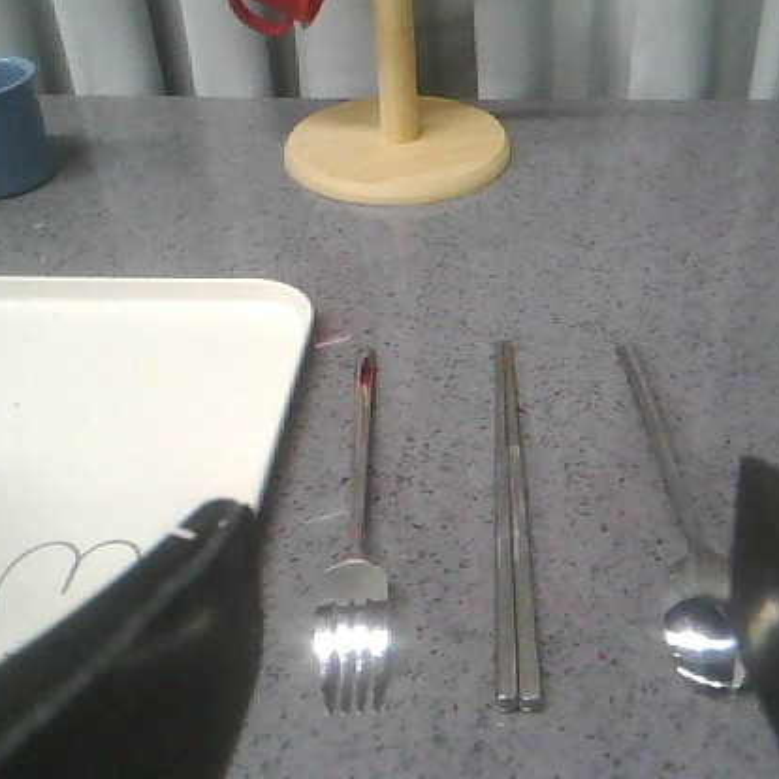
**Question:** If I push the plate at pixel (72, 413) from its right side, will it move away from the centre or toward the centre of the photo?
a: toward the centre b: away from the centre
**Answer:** b

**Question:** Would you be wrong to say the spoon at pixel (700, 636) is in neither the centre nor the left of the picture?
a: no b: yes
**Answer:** a

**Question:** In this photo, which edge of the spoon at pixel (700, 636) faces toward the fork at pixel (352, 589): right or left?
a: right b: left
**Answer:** b

